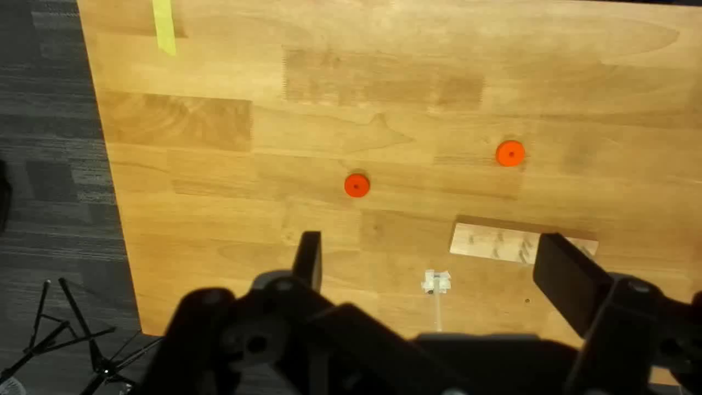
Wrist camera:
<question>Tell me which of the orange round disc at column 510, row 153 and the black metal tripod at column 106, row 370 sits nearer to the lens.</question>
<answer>The orange round disc</answer>
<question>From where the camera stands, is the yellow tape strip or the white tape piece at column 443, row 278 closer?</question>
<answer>The yellow tape strip</answer>
